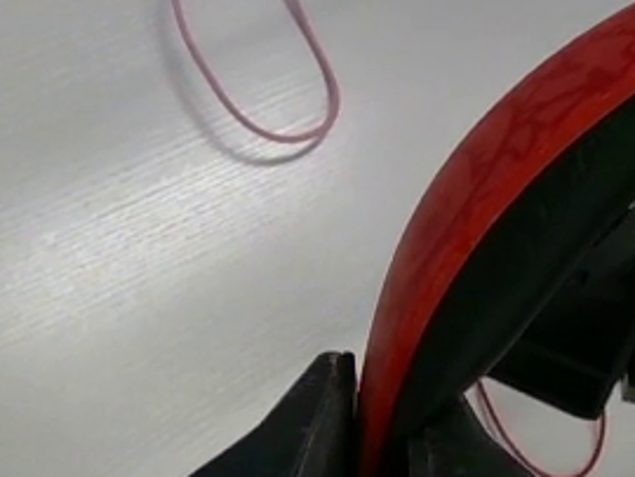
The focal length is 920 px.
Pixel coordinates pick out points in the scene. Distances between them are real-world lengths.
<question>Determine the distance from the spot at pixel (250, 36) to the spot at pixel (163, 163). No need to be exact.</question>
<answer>4in.</answer>
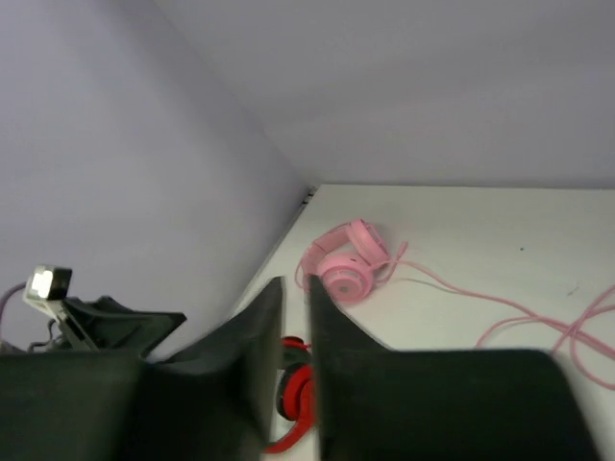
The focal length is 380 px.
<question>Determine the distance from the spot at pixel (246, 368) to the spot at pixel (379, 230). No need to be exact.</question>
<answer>30in.</answer>
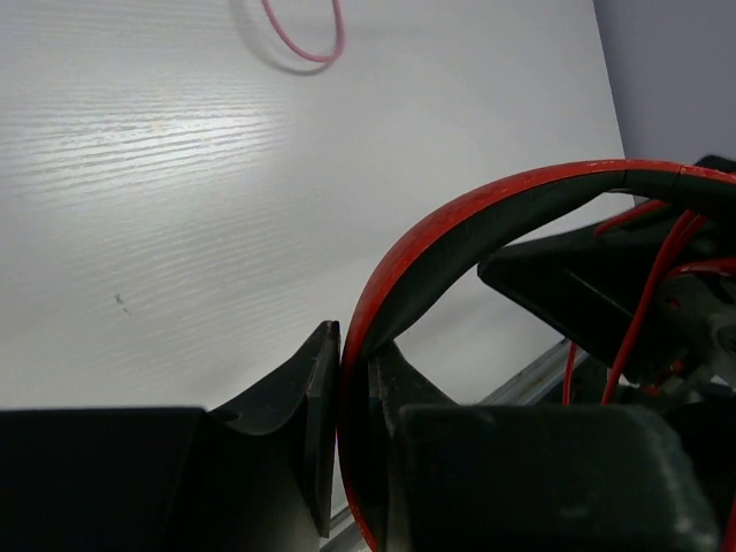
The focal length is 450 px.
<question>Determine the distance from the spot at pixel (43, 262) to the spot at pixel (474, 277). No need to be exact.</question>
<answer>13in.</answer>
